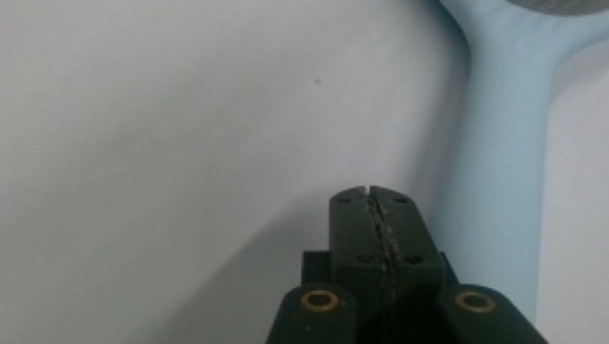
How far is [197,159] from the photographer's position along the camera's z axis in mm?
129

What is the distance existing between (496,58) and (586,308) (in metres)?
0.070

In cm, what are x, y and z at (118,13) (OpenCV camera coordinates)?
(-5.5, -4.7, 14.4)

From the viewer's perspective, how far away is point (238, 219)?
12.3cm

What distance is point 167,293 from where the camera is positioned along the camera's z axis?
11.7 centimetres

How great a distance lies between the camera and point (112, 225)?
0.404ft

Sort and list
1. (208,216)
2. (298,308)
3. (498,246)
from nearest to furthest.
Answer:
(298,308) < (498,246) < (208,216)

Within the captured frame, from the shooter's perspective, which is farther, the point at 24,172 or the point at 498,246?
the point at 24,172

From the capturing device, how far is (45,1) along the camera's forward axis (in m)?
0.145

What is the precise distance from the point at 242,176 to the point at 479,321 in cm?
7.7

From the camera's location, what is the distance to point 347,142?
0.425 feet

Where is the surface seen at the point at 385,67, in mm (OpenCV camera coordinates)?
(24, -31, 137)

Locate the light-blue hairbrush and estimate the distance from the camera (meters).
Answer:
(503,154), 0.117 meters

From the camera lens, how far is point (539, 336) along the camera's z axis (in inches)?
2.43

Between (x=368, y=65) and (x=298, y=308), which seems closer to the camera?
(x=298, y=308)

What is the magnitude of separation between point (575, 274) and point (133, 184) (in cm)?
12.0

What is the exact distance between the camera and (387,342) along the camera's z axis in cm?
7.6

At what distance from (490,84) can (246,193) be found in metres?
0.071
